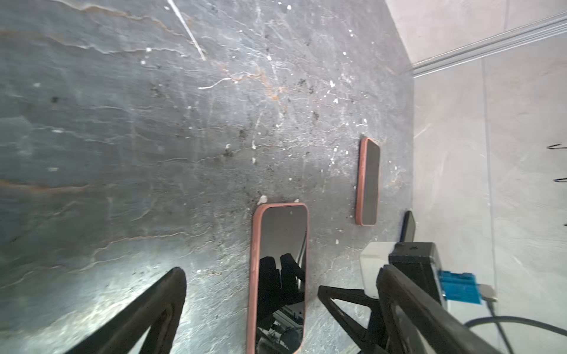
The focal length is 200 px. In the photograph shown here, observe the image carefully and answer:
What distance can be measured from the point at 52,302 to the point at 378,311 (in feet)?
0.803

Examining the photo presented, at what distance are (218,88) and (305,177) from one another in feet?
0.452

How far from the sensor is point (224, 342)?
0.547ft

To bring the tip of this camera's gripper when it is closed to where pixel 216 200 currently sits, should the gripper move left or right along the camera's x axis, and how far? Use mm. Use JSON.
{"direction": "left", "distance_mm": 55}

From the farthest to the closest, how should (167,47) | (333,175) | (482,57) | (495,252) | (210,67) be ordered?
1. (482,57)
2. (495,252)
3. (333,175)
4. (210,67)
5. (167,47)

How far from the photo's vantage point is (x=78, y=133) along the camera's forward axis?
0.110 metres

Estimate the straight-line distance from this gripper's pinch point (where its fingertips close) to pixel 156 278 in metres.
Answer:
0.096

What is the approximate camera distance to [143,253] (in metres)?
0.129

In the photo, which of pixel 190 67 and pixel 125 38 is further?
pixel 190 67

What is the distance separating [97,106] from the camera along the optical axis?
11.6 cm

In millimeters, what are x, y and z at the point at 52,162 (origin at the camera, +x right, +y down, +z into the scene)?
(-120, -3, 103)

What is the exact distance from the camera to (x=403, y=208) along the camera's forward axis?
55.9 centimetres

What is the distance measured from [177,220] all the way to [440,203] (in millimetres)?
769

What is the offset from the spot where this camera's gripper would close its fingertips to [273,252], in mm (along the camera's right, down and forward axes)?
(-10, 30, 111)

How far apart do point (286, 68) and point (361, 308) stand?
1.196ft

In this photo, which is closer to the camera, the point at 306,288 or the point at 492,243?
the point at 306,288

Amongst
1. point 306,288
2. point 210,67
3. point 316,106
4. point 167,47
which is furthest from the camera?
point 316,106

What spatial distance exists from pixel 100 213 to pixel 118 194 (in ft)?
0.041

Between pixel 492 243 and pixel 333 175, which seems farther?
pixel 492 243

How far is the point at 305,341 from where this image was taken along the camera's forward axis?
0.240 metres

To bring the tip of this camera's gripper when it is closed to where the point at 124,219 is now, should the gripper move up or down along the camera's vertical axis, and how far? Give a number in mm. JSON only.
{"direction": "up", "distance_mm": 21}

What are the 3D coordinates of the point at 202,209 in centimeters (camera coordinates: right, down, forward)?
(-6.4, 3.1, 15.7)

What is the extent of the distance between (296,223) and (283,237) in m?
0.025

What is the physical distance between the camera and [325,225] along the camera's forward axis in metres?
0.278

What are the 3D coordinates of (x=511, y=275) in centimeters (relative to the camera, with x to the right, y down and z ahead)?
(58.6, 25.9, 50.9)

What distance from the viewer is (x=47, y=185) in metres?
0.102

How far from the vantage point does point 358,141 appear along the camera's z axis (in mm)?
363
